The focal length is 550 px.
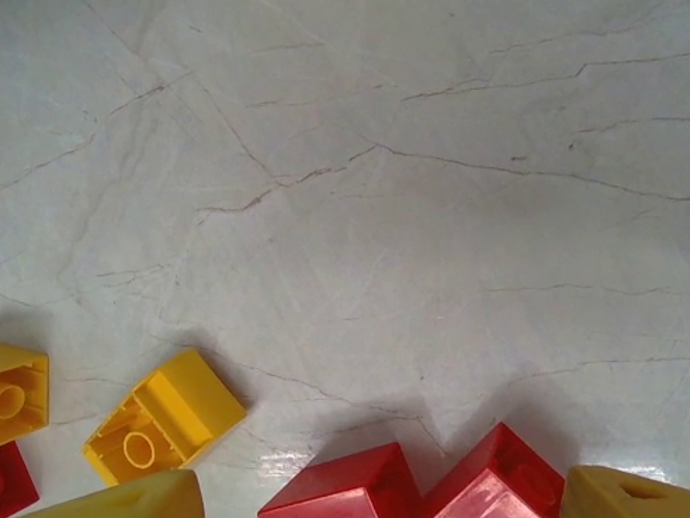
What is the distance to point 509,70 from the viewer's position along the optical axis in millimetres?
156

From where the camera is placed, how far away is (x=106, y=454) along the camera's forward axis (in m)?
0.20

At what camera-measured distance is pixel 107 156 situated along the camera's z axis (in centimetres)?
21.0

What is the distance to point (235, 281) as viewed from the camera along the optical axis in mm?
194

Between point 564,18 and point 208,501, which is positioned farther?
point 208,501

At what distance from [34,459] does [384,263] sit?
0.18 m

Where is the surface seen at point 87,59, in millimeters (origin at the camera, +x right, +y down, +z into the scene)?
(-94, -73, 210)

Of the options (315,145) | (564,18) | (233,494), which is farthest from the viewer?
(233,494)

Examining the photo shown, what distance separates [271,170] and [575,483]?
135 mm

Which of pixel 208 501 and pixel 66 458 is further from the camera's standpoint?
pixel 66 458

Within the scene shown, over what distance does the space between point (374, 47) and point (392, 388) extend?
4.17 inches

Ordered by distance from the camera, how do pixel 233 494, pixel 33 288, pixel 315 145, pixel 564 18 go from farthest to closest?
1. pixel 33 288
2. pixel 233 494
3. pixel 315 145
4. pixel 564 18

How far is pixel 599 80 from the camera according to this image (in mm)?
147

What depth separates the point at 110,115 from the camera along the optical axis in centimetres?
20.8

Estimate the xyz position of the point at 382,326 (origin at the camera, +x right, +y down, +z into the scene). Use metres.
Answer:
(0.012, 0.022, 0.175)

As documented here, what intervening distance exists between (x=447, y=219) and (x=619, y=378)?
67mm

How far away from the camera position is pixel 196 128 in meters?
0.20

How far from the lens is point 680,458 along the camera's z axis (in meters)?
0.14

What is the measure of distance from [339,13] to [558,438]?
5.68 inches

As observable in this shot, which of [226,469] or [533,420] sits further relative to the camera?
[226,469]

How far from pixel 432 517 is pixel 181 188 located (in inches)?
5.35

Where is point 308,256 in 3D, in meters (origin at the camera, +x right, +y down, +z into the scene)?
(-0.012, -0.001, 0.183)

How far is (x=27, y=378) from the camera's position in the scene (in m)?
0.22
